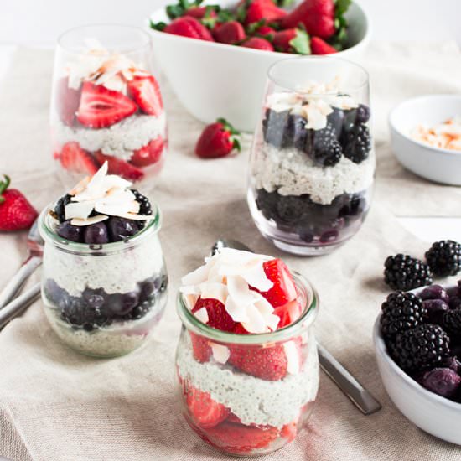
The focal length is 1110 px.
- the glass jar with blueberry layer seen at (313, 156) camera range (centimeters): 68.2
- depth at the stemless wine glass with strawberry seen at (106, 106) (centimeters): 73.8
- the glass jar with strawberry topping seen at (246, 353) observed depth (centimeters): 53.7
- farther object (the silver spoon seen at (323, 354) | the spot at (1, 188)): spot at (1, 188)
